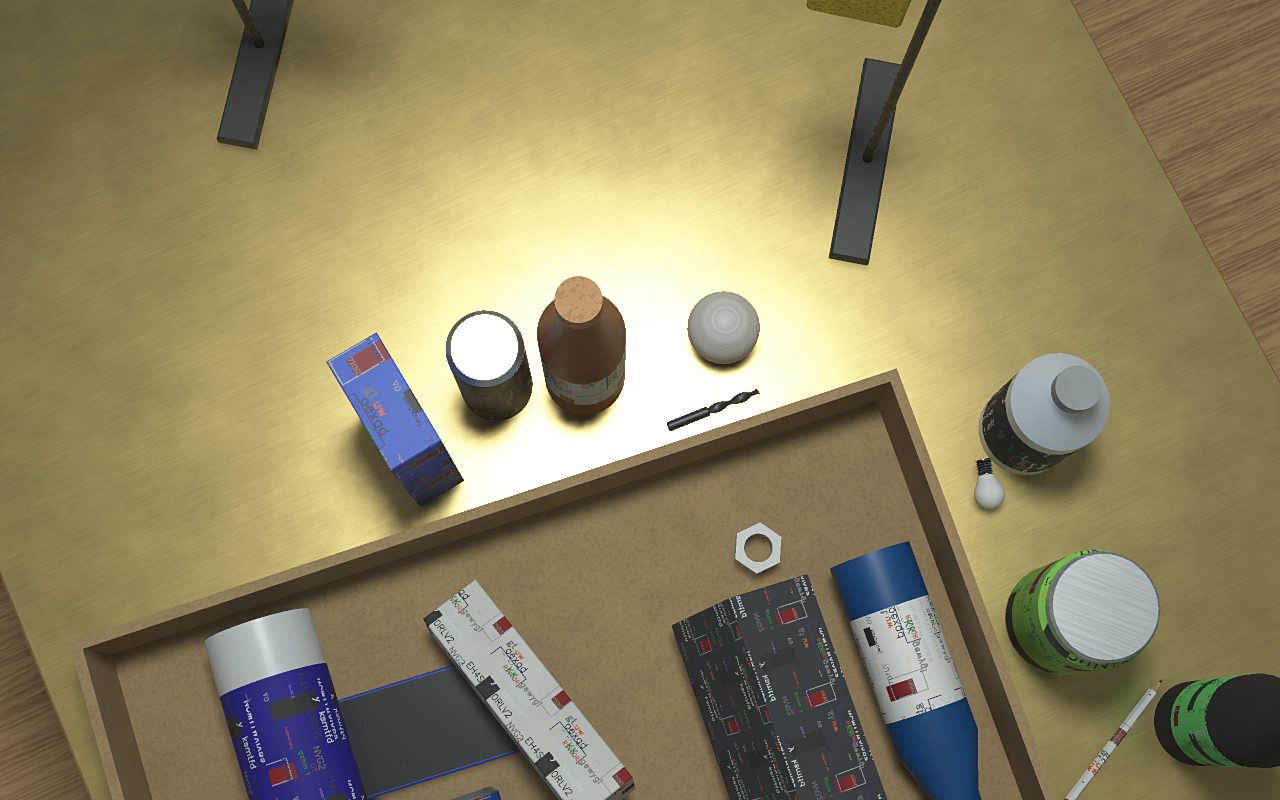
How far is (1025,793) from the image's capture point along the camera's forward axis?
1.258 meters

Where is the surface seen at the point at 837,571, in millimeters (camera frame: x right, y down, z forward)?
(139, 121, 1261)

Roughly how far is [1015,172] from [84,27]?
28.50 inches

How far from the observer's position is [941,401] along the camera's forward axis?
4.370ft

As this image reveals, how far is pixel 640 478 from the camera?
131.3 cm

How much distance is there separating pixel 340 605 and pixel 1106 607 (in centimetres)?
53.6

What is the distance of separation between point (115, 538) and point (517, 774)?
1.115 ft

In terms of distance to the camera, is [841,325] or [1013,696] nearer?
[1013,696]

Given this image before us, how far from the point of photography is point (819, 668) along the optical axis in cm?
119.5

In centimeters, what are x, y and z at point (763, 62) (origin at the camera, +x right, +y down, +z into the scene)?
(9.5, -26.0, 138.1)

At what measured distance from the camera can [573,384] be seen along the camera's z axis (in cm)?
121.6

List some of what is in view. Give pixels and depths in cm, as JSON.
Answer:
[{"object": "box", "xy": [527, 699], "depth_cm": 122.4}]

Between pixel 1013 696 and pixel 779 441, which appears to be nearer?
pixel 1013 696

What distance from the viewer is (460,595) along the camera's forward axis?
4.122 ft

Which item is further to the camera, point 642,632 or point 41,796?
point 41,796

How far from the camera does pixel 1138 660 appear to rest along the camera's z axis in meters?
1.297

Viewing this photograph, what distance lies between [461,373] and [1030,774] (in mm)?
474

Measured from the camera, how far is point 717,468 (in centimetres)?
131.7
